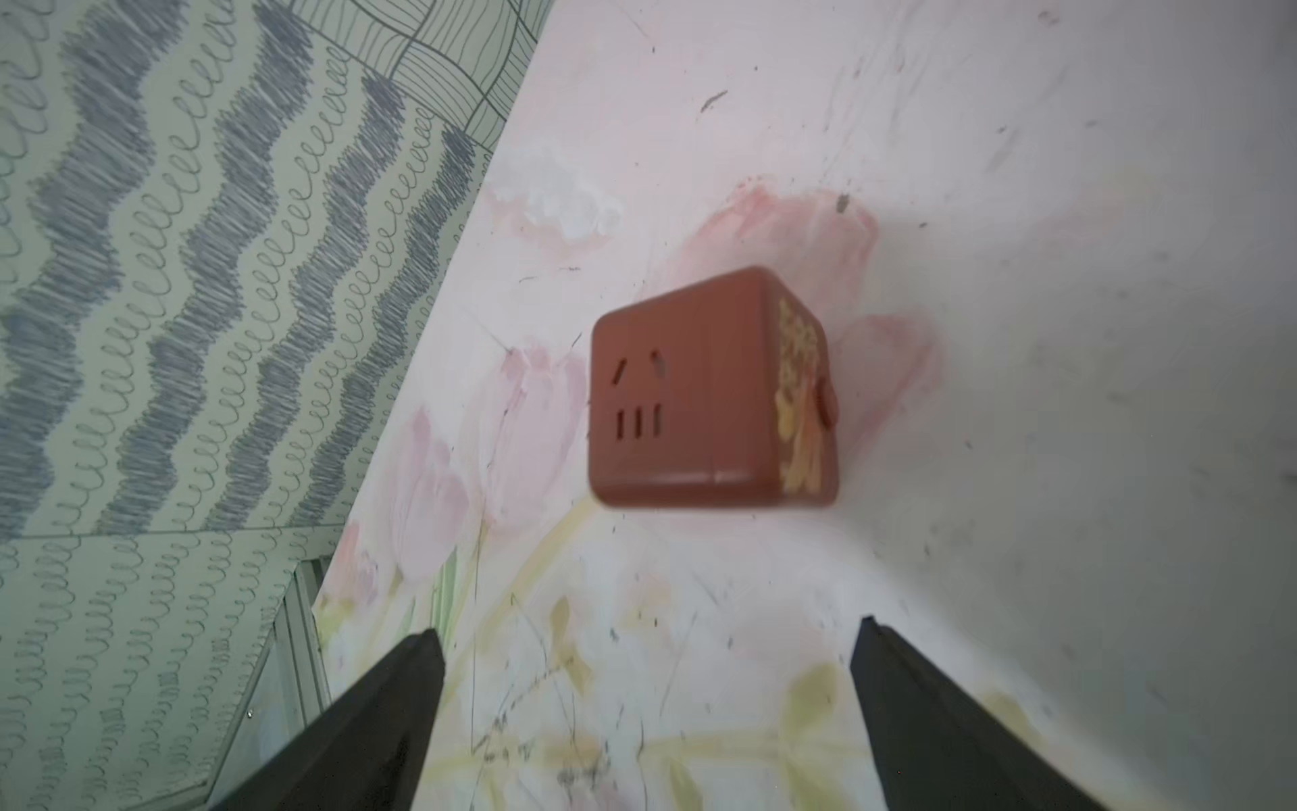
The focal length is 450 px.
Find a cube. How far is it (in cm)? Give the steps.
Location: (701, 393)
Edge pixels: (713, 277), (713, 507)
Size in pixels = 507 − 277 = 230 px
Real size ≈ 5.4 cm
Distance from the camera = focal length × real size / size in pixels = 450 × 5.4 / 230 = 10.6 cm
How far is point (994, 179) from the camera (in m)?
0.130
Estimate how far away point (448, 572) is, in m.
0.273
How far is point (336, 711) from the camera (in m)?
0.070
